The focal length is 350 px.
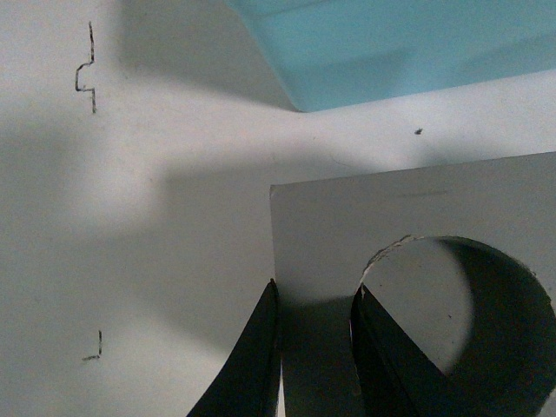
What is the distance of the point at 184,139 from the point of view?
209 mm

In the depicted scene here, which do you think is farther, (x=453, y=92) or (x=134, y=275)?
(x=134, y=275)

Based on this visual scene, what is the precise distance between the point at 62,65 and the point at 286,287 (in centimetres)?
24.7

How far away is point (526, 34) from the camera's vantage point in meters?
0.135

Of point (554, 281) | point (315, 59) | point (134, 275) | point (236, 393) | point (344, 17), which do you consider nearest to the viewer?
point (236, 393)

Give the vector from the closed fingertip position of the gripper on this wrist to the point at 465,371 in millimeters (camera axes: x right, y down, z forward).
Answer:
(47, 26, 1)

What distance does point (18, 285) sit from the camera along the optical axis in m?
0.219

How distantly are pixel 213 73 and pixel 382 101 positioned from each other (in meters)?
0.103

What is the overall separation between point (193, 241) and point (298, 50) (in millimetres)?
117

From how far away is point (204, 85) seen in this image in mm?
213

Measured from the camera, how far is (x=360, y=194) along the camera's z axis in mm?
97

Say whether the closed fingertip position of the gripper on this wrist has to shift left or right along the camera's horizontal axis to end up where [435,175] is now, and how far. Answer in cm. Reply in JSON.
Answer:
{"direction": "right", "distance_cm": 3.5}

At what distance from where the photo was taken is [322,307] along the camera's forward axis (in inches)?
3.66

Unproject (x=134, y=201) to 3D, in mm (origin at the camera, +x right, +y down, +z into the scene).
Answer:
(-87, -8, 210)

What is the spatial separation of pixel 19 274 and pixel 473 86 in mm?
290

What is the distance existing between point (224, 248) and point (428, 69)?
134 millimetres

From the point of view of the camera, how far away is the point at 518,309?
0.099 metres

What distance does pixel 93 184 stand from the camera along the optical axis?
21.9 cm

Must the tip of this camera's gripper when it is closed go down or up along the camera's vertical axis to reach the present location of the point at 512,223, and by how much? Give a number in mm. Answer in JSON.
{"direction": "up", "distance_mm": 19}

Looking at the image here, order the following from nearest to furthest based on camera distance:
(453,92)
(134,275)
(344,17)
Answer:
1. (344,17)
2. (453,92)
3. (134,275)

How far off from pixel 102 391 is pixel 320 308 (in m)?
0.168

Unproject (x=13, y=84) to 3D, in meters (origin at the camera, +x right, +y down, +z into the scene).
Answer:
(-0.192, -0.094, 0.250)

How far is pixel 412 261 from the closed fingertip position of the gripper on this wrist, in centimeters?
3.3

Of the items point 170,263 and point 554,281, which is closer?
point 554,281

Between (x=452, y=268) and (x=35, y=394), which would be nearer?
(x=452, y=268)

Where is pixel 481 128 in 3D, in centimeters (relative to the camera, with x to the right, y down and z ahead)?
(10.2, -4.3, 17.2)

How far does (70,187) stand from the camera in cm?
22.3
